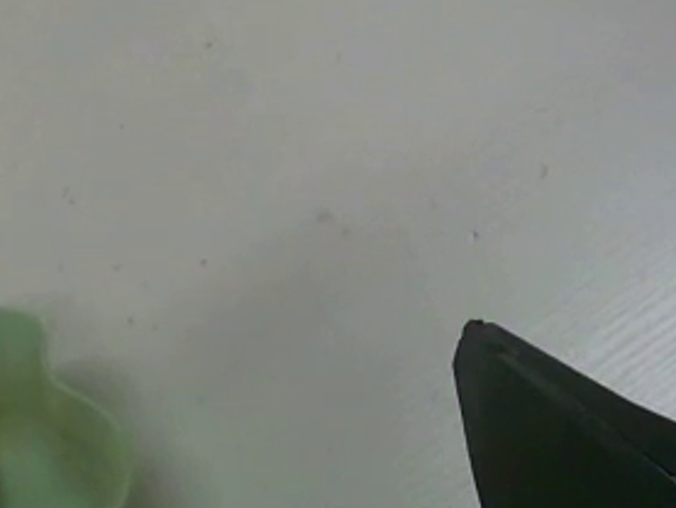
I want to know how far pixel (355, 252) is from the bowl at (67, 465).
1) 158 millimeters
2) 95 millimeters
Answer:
1)
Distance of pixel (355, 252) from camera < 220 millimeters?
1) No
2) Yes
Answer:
1)
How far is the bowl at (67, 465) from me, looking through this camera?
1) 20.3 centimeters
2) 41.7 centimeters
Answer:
2)
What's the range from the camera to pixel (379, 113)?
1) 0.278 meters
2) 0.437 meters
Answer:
2)
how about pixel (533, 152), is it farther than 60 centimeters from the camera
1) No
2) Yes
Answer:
1)
